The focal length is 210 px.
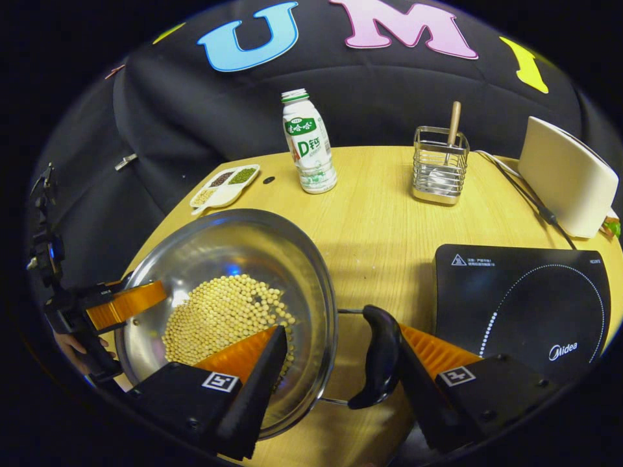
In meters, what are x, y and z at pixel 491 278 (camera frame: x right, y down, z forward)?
(0.153, 0.043, 0.125)

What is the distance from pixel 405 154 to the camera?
41.6cm

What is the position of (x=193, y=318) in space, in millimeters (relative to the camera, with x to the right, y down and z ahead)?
(-146, 113, 205)

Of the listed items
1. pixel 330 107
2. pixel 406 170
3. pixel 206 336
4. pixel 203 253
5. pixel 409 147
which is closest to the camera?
pixel 206 336

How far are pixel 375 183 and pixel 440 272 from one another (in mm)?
243

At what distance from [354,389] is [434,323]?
0.320ft

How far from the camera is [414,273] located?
0.679 ft

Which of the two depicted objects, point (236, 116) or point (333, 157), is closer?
point (333, 157)

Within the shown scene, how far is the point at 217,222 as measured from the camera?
0.748ft

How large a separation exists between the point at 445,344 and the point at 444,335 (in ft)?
0.103

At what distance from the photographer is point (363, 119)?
51.7 centimetres

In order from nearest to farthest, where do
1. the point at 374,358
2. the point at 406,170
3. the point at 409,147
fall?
the point at 374,358, the point at 406,170, the point at 409,147

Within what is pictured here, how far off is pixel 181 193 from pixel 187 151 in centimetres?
23.5

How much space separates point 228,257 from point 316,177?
202 millimetres

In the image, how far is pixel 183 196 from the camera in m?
0.804

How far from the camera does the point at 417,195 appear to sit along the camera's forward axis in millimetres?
286

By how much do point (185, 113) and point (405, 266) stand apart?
74.4 centimetres

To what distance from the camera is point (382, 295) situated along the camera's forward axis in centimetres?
19.9

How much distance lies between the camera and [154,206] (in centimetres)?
72.4

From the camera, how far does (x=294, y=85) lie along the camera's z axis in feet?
1.498

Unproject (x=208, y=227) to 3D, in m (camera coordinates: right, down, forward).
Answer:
(-0.124, -0.008, 0.231)

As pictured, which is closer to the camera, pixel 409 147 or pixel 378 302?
pixel 378 302
